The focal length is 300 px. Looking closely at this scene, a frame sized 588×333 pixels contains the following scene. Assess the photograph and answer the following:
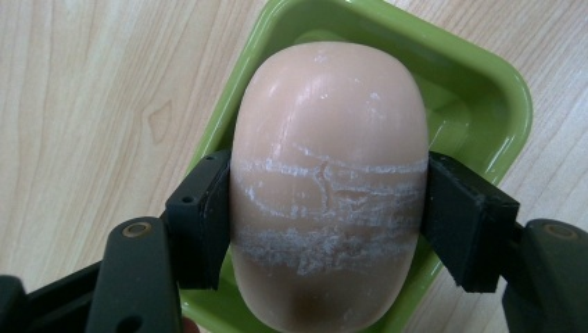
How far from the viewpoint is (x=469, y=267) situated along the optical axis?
65 mm

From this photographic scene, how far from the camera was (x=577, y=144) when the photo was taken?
118mm

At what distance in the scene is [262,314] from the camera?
3.08 inches

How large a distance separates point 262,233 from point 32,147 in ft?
0.503

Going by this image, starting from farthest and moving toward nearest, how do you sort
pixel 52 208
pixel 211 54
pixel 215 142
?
pixel 52 208
pixel 211 54
pixel 215 142

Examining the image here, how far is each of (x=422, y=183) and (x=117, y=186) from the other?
14.0 centimetres

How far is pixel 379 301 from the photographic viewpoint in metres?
0.078

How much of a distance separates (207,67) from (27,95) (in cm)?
9.6

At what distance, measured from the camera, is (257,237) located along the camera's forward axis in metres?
0.072

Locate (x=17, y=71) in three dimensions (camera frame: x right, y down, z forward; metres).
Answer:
(-0.138, -0.048, 0.149)

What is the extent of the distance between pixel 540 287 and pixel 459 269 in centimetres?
1.7

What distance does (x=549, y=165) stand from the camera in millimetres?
120

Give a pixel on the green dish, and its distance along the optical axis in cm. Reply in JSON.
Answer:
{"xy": [479, 83], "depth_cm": 9.4}

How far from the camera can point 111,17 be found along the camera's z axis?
139mm

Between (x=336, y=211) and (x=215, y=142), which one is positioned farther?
(x=215, y=142)

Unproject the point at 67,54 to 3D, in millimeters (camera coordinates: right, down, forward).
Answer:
(-109, -54, 144)

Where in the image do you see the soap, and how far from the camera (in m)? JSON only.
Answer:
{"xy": [330, 181], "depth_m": 0.065}

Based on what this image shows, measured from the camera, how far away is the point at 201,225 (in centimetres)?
6.4

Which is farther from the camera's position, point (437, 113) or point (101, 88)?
point (101, 88)
